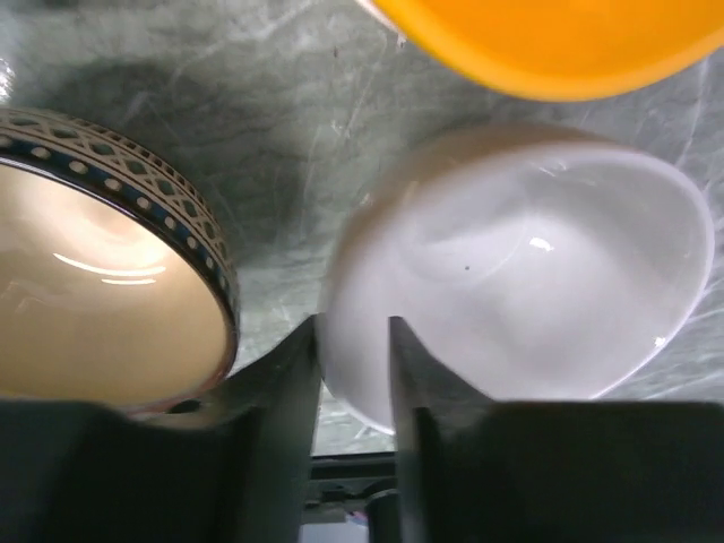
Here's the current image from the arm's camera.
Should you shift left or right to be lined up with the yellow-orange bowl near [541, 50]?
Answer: right
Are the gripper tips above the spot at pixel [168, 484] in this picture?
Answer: yes
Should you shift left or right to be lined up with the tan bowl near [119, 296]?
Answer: left
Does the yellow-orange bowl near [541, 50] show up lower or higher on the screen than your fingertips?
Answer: higher
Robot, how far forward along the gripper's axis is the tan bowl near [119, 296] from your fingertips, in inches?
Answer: about 0.9 in
